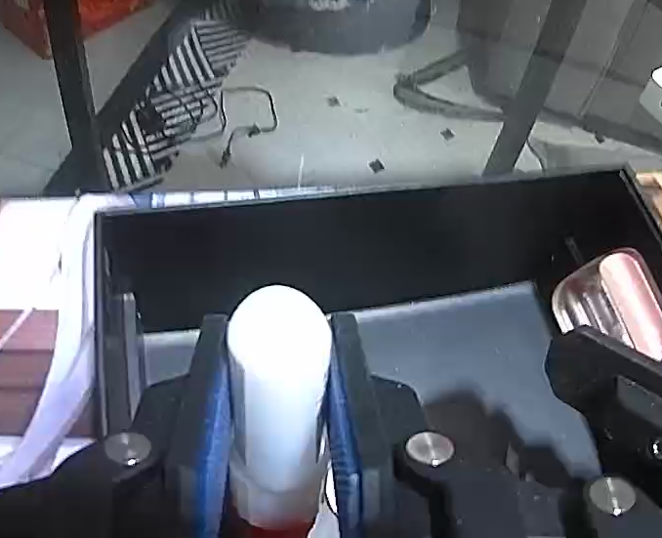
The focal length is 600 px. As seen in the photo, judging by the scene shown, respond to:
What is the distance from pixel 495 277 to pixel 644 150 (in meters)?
0.17

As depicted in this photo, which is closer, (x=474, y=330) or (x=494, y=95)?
(x=474, y=330)

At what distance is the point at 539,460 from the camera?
0.20 m

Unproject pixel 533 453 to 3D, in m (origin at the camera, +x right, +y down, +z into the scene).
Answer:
(0.074, 0.069, 0.205)

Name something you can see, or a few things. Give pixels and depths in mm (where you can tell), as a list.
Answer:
- open black cardboard box (363, 232): 187 mm
- smooth white plastic bottle (278, 389): 102 mm
- glass table (577, 16)

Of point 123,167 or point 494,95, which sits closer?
point 123,167

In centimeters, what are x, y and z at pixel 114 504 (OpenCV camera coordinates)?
(-2.8, 3.2, 7.2)

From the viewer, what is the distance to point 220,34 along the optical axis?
1.065 ft

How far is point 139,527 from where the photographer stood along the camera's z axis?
7.3 centimetres

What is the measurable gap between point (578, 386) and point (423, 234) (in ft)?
0.27

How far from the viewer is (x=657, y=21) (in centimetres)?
42.7

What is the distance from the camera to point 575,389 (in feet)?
0.42

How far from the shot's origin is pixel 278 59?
0.32 metres

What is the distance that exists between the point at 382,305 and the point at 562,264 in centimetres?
7.4

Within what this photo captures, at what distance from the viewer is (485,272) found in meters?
0.23

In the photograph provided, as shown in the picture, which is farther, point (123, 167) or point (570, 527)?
point (123, 167)

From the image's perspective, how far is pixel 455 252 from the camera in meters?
0.21

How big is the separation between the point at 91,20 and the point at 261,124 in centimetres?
13.8
